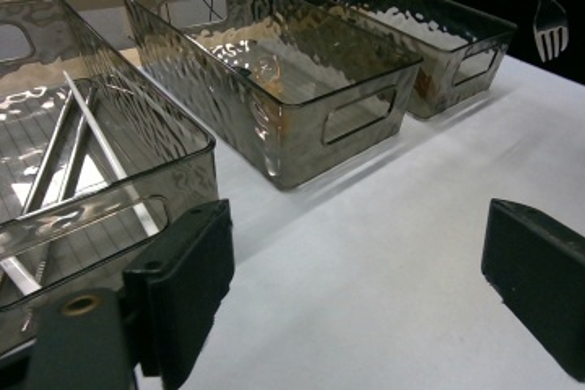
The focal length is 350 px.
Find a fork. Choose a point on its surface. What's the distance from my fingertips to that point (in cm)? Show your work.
Where the fingertips would meet: at (361, 218), depth ≈ 11.4 cm
Fork: at (550, 26), depth ≈ 33.7 cm
Ahead = object depth − fingertip depth = 33.7 − 11.4 = 22.3 cm
Right of the fingertips ≈ 20.1 cm
Down from the fingertips ≈ -17.0 cm
Straight-line distance = √(ahead² + right² + down²) = √(22.3² + 20.1² + (-17.0)²) = 34.5 cm
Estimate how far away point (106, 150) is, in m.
0.267
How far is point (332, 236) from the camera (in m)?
0.249
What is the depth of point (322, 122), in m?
0.251
